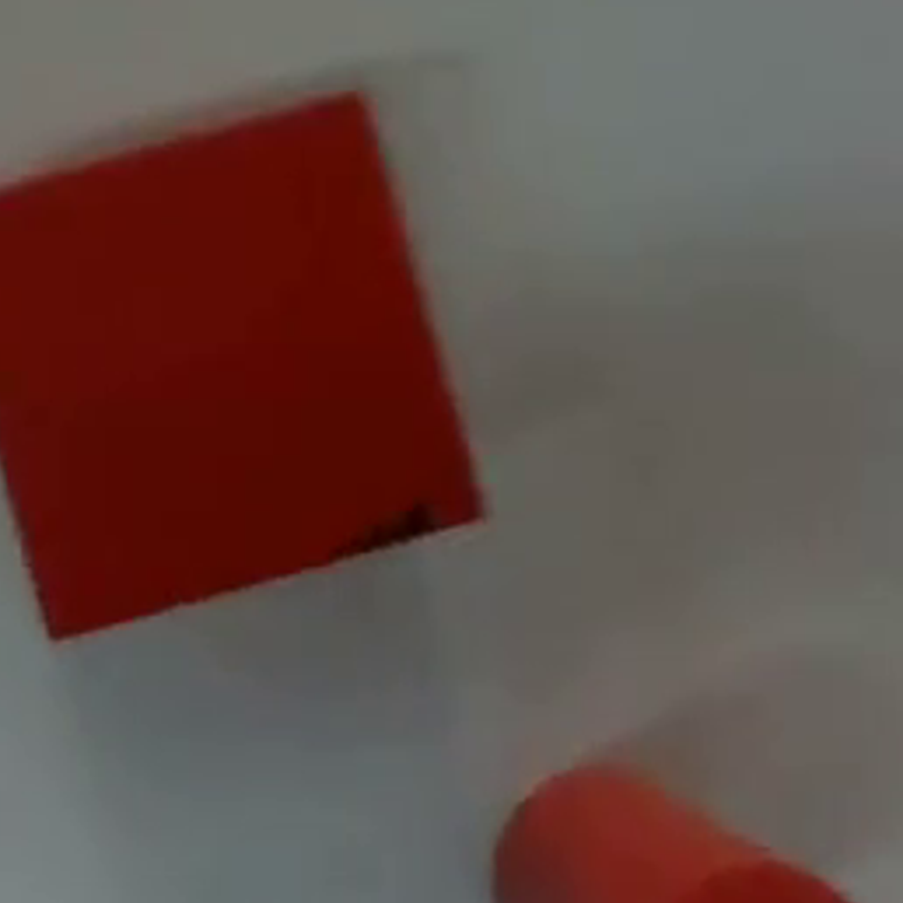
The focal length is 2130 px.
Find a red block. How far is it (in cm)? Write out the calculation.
Position in the image: (194, 323)
Opposite edges: (145, 149), (268, 580)
Size in the image = √((268 − 145)² + (580 − 149)²) = 448 px
Actual size ≈ 4.8 cm
Distance from the camera = focal length × actual size / size in the image = 2130 × 4.8 / 448 = 22.8 cm
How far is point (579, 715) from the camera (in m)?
0.29
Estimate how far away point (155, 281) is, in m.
0.23
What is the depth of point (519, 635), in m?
0.28
